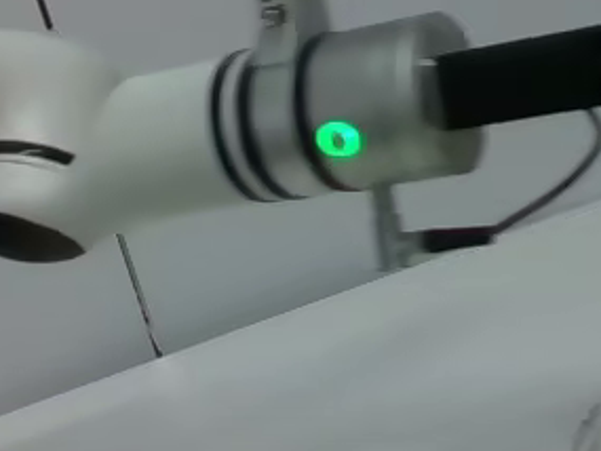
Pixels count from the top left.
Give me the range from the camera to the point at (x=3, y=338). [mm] 875 mm
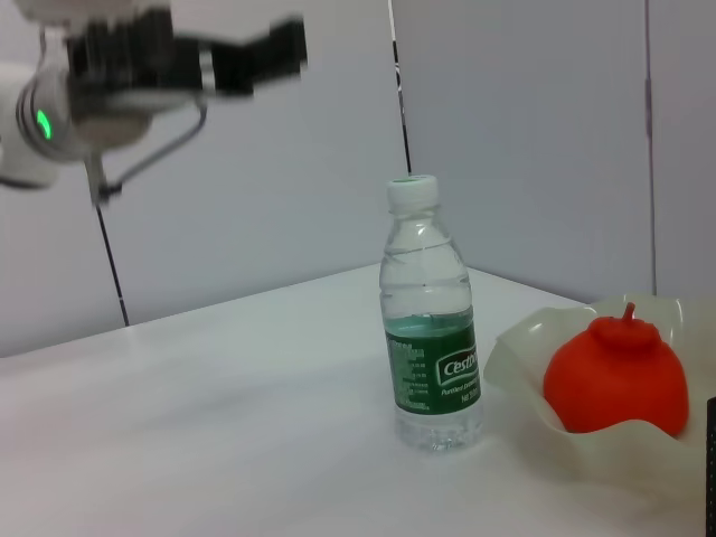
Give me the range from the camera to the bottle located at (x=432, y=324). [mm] 421 mm
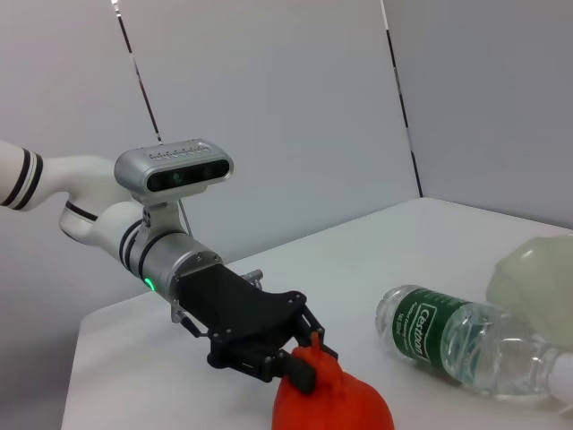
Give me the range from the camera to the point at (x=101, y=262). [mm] 840 mm
